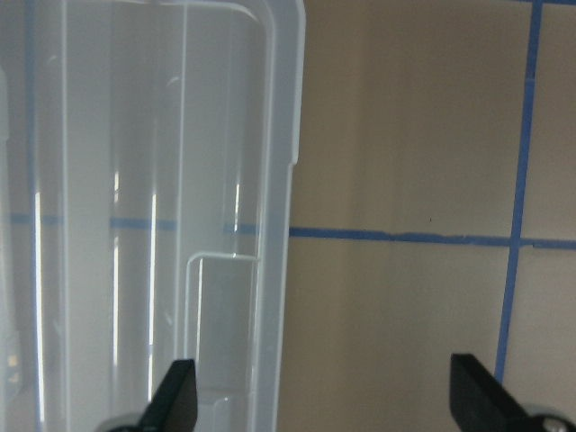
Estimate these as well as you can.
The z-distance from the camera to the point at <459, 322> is forty-three centimetres.
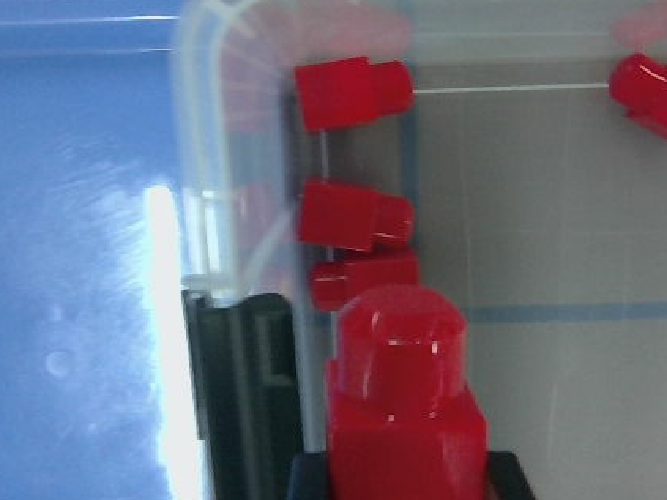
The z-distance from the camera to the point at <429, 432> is fourteen centimetres.
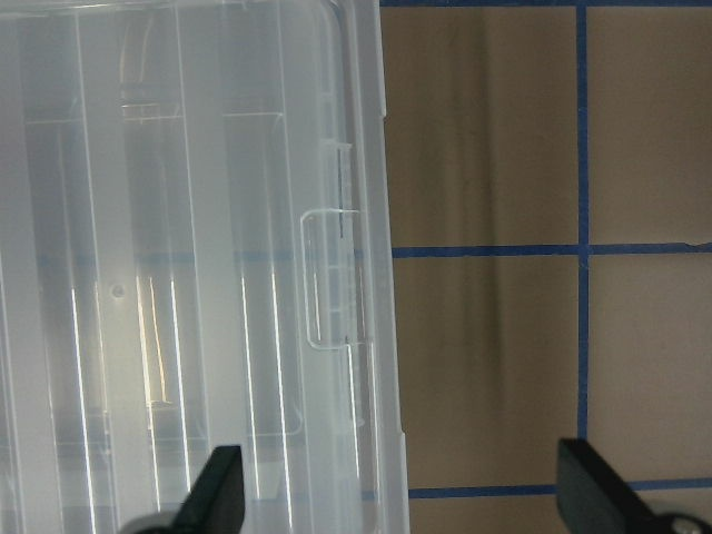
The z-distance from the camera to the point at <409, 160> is fifty centimetres.
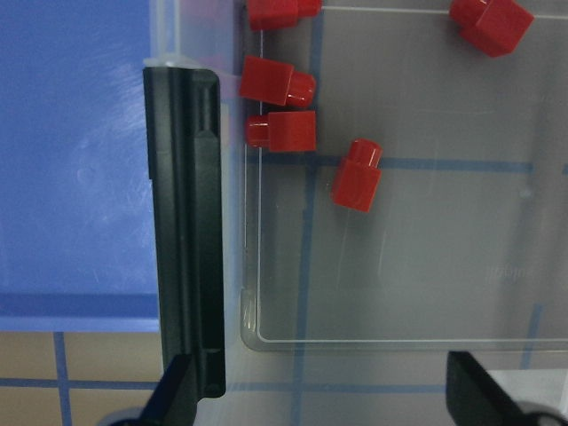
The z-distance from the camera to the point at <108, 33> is thirty-four centimetres.
